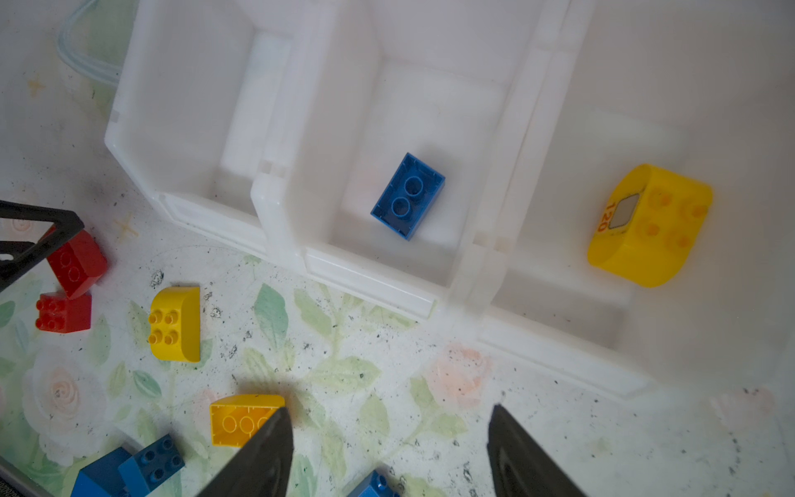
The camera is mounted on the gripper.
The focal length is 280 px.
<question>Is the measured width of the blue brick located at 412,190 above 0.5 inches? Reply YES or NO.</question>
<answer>YES</answer>
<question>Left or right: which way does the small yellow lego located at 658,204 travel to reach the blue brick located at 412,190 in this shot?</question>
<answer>left</answer>
